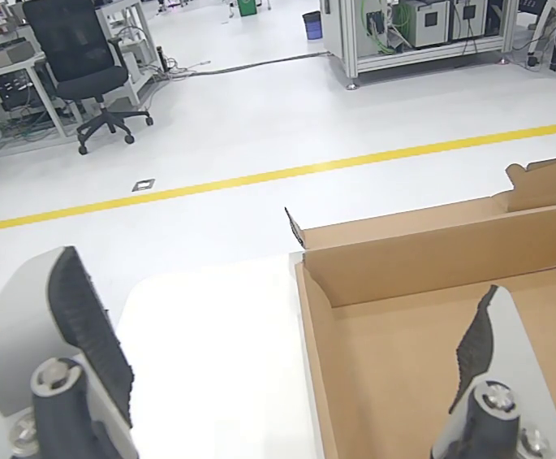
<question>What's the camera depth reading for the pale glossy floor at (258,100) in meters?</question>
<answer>about 3.14 m</answer>
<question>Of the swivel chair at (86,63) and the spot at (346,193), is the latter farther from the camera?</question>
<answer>no</answer>
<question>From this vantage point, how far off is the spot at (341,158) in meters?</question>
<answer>about 2.18 m</answer>
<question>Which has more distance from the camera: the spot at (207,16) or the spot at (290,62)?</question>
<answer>the spot at (207,16)</answer>
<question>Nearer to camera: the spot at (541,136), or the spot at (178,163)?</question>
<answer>the spot at (541,136)</answer>
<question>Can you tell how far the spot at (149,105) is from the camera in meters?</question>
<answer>about 3.59 m</answer>
